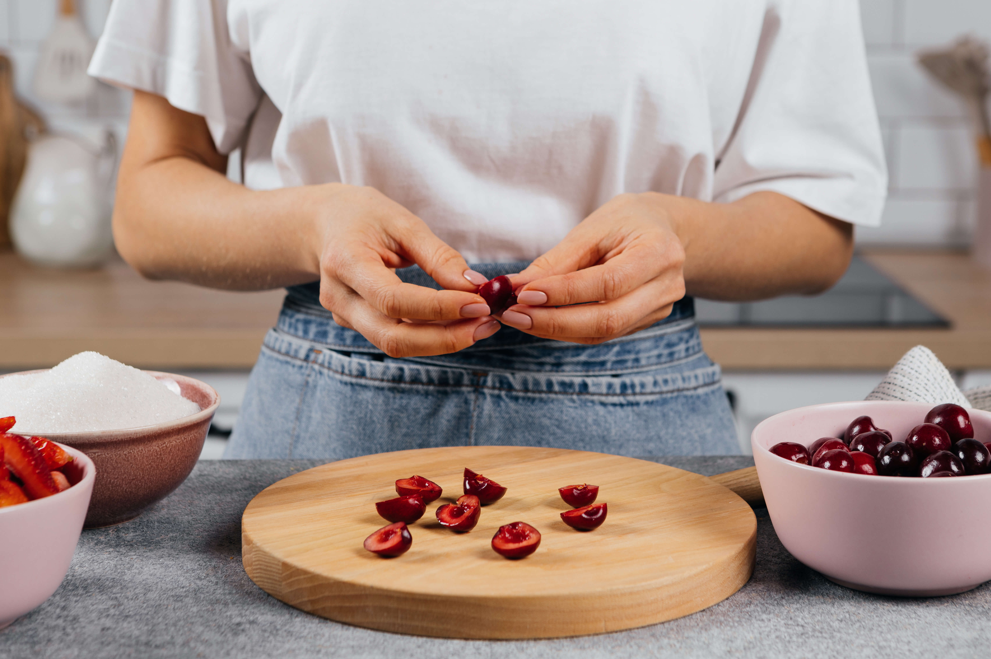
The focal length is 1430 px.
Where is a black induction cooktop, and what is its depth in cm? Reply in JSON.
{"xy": [829, 305], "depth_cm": 159.5}
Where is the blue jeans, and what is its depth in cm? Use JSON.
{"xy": [482, 390], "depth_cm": 103.8}
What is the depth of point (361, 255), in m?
0.89
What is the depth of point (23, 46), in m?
1.97
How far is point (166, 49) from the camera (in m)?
1.09
